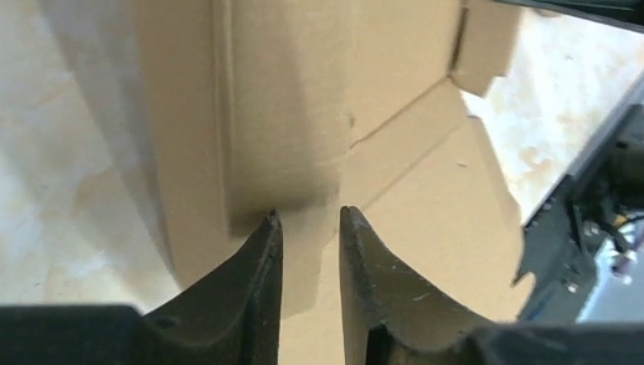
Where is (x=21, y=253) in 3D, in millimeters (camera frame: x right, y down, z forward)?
(-92, 22, 163)

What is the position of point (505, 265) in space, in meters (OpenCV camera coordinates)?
(0.127, 0.057, 0.376)

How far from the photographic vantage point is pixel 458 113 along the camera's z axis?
32.5 cm

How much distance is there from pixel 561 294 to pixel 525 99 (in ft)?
0.528

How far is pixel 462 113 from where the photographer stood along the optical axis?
32.8cm

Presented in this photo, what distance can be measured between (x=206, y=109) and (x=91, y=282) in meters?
0.086

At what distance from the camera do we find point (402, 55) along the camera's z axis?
0.261 meters

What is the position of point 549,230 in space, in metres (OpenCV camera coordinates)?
(0.177, 0.037, 0.422)

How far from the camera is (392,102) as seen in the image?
277 mm

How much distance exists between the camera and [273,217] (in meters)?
0.140

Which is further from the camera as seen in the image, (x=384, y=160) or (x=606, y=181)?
(x=606, y=181)

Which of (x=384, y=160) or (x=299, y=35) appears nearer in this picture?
(x=299, y=35)

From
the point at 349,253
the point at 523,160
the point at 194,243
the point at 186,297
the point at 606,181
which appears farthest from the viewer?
the point at 606,181

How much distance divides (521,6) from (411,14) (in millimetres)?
72

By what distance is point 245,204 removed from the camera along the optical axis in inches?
5.71

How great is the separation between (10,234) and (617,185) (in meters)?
0.482

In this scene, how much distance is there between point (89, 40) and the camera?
172mm

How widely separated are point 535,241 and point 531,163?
5.9 cm

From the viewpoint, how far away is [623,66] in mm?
531

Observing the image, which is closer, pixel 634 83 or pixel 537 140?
pixel 537 140

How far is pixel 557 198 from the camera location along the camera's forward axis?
1.415 feet

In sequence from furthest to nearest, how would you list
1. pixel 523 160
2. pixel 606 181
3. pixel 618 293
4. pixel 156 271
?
pixel 618 293, pixel 606 181, pixel 523 160, pixel 156 271

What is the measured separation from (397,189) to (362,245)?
0.178 meters
